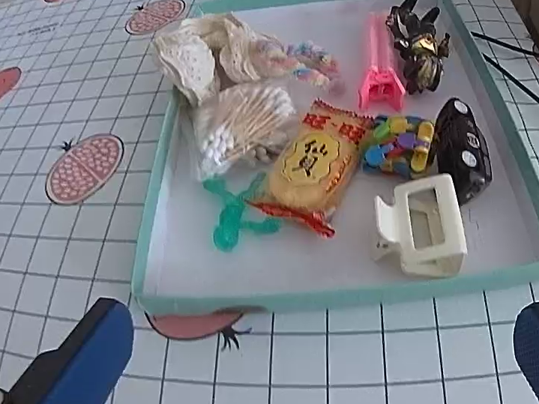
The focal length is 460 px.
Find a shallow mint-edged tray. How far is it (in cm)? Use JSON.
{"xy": [292, 269], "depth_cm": 25.7}
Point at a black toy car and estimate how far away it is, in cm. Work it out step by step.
Position in the image: (459, 144)
Endpoints: (436, 161), (484, 137)
Size in the image = sqrt((484 - 436)**2 + (161 - 137)**2) = 54 px
Real size ~ 3.4 cm
Depth = focal length * real size / size in the image = 460 * 3.4 / 54 = 29.0 cm
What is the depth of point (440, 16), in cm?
40.2
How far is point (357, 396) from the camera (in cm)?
20.9
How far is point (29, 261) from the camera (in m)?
0.269
